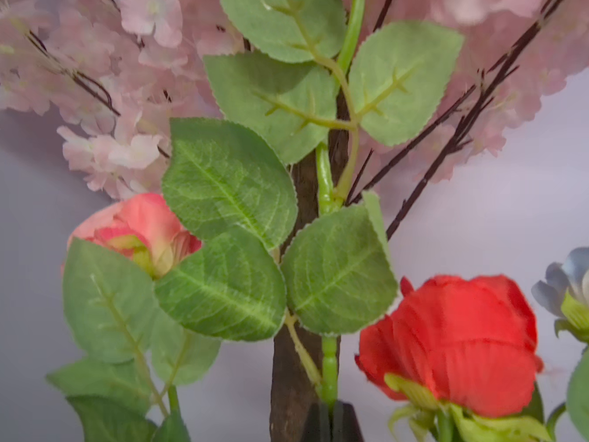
- depth of the surface at (x=58, y=44): 27.7 cm.
- the surface at (x=142, y=317) depth: 15.2 cm.
- which farther the surface at (x=553, y=221) or the surface at (x=455, y=410): The surface at (x=553, y=221).
- the surface at (x=181, y=292) distance from lens: 9.1 cm.
- the surface at (x=175, y=41) camera depth: 17.3 cm.
- range to the surface at (x=560, y=307): 17.5 cm.
